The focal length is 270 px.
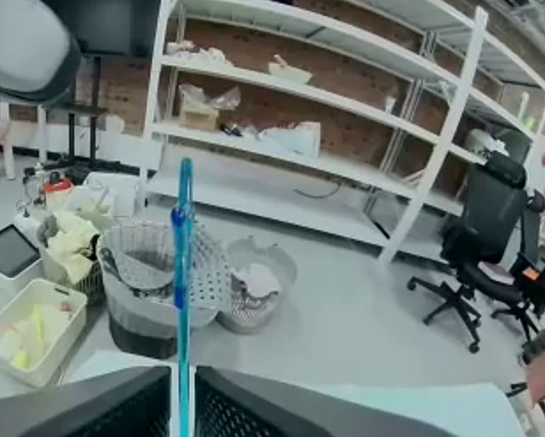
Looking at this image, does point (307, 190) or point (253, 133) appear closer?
point (253, 133)

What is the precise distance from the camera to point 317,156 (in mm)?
1843

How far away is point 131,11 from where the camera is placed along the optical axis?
4.248 feet

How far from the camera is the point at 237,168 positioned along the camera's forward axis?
226.8 centimetres

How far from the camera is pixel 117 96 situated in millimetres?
1868

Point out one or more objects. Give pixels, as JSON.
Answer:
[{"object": "star stick", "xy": [183, 282]}]

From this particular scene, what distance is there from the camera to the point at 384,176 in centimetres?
211.3

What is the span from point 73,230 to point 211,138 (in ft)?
3.352

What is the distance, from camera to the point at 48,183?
1189 millimetres

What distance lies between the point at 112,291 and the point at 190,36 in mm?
1966

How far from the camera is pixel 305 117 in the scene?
7.129 ft

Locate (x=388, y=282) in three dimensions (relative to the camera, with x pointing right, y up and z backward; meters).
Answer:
(0.831, -0.431, -1.896)

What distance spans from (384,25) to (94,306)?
272.1 centimetres

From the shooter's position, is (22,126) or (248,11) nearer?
(248,11)

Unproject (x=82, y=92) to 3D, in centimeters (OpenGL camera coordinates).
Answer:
(-150.9, 111.4, -173.8)

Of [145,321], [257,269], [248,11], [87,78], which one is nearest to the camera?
[145,321]

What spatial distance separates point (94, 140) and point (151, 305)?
5.992ft

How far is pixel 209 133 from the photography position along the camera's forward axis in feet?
5.241
